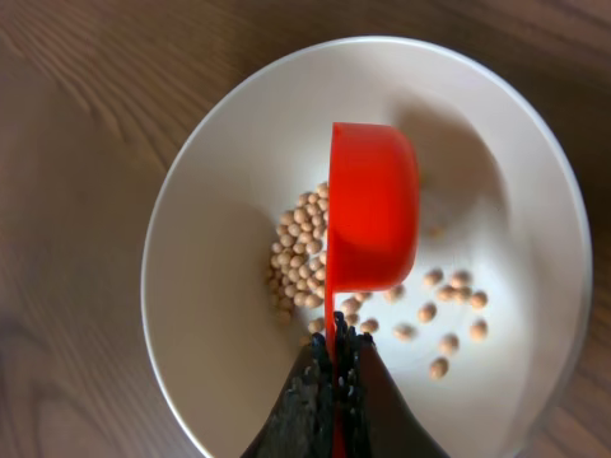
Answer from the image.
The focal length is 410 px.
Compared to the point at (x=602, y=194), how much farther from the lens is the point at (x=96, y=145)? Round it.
about 0.19 m

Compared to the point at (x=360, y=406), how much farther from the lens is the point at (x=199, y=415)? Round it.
about 0.09 m

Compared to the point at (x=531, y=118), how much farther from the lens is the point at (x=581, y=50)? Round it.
about 0.09 m

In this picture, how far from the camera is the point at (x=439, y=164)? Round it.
about 0.18 m

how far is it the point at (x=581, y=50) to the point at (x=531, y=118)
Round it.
about 0.14 m

